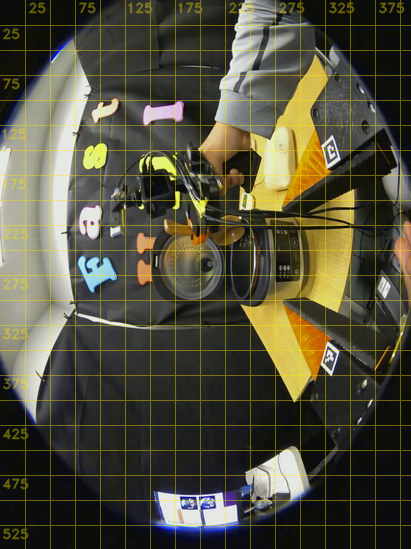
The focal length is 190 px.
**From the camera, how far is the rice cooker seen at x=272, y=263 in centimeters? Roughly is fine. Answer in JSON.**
{"result_cm": 32}

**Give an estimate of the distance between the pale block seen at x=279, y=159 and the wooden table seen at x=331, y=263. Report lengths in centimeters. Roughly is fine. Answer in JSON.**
{"result_cm": 29}

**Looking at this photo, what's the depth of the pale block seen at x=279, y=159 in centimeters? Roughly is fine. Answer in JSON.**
{"result_cm": 36}

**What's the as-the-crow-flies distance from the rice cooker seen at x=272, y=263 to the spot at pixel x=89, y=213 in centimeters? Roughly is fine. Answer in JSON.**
{"result_cm": 124}

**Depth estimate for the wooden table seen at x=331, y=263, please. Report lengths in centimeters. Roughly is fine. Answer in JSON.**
{"result_cm": 27}

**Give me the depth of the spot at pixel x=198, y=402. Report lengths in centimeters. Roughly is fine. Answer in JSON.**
{"result_cm": 74}

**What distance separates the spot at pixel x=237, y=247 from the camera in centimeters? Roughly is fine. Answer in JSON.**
{"result_cm": 51}

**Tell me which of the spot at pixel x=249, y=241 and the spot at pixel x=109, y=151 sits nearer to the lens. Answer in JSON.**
{"result": "spot at pixel x=249, y=241"}

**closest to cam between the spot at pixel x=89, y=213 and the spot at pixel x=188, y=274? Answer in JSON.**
{"result": "spot at pixel x=188, y=274"}

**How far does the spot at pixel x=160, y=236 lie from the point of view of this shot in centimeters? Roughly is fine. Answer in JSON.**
{"result_cm": 45}

